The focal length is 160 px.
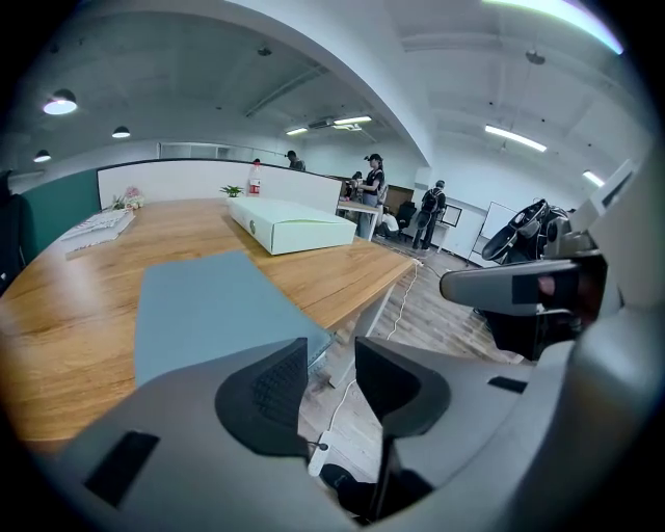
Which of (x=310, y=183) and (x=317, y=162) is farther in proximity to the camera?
(x=317, y=162)

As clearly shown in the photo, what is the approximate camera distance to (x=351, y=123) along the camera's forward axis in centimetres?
340.9

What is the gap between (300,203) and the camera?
3.894 ft

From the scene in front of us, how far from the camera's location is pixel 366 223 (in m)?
2.442

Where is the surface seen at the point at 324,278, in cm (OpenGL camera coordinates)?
(-0.9, -2.5, -24.0)

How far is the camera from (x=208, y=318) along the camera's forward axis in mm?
116

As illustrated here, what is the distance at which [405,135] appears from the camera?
85.94 inches

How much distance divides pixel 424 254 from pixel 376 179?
2.087 m

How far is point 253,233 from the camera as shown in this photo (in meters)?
0.306

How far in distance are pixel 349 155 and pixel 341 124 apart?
43.09 inches

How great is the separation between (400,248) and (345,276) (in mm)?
3396

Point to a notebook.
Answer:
(198,308)

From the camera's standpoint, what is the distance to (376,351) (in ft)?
0.241

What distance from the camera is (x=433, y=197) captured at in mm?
3129

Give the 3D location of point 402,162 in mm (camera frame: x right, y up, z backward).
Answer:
(2093, 2925, -3868)

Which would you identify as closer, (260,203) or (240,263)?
(240,263)

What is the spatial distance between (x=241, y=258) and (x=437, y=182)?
4390mm

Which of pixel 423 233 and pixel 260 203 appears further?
pixel 423 233
